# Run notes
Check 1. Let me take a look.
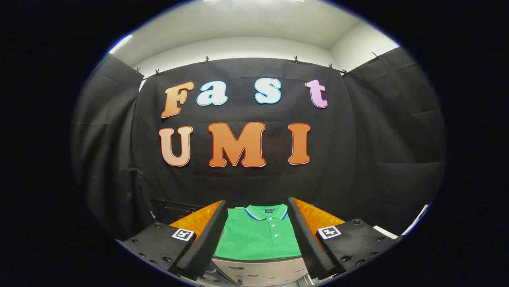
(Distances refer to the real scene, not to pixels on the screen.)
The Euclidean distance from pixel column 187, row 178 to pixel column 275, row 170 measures 0.62 m.
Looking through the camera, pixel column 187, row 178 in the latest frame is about 0.79 m away.
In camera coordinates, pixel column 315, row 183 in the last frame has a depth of 0.84 m.
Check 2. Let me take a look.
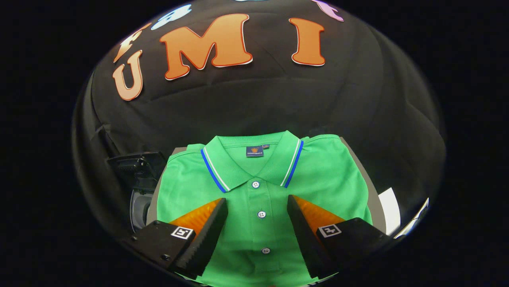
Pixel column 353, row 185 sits 0.14 m from the camera.
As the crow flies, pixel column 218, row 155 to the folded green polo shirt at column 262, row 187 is 0.09 m.
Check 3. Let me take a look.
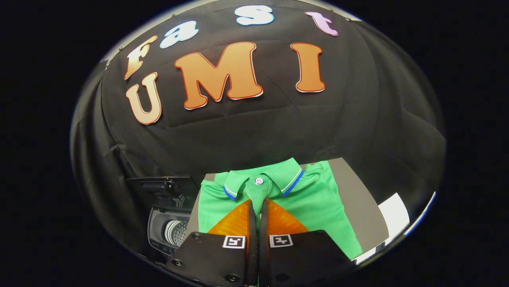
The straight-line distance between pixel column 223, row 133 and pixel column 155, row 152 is 0.54 m.
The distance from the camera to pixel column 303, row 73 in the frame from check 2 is 0.43 m.
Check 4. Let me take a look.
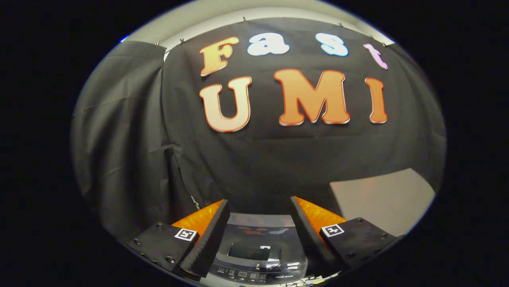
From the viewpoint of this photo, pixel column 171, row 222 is 0.53 m away.
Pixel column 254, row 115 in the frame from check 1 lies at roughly 0.81 m from the camera.
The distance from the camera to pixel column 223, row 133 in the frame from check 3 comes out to 0.61 m.
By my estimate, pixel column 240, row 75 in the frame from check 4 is 0.56 m from the camera.
